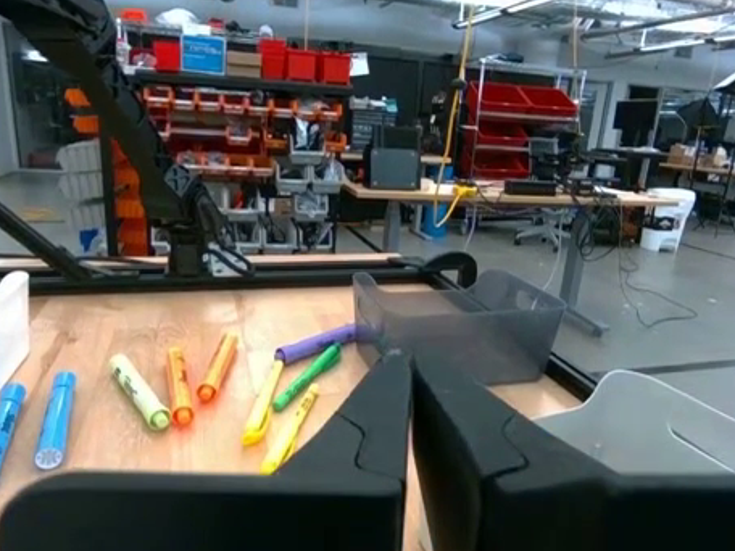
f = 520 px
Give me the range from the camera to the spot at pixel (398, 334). around 47.7 cm
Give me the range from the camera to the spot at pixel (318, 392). around 49.2 cm
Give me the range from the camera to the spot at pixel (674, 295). around 384.3 cm
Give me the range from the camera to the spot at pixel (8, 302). around 45.6 cm
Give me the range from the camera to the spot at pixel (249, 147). around 237.8 cm
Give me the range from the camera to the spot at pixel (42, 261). around 66.8 cm
